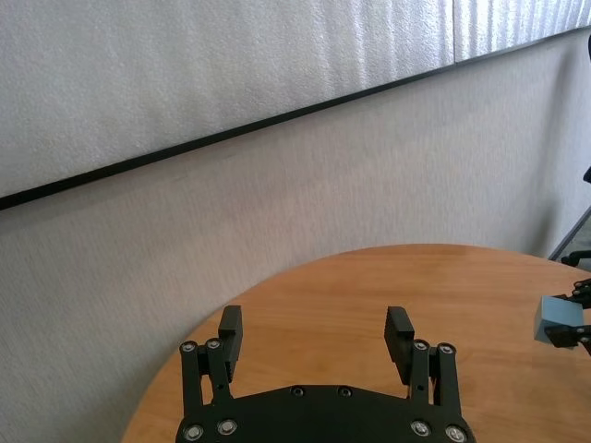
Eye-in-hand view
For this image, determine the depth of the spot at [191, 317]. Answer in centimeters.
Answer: 52.5
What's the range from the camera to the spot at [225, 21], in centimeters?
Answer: 44.8
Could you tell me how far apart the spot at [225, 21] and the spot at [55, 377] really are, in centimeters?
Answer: 47.6
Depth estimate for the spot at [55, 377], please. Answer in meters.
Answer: 0.422
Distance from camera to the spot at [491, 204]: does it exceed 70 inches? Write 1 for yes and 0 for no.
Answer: 0
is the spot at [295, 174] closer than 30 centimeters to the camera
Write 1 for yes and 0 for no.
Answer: 0
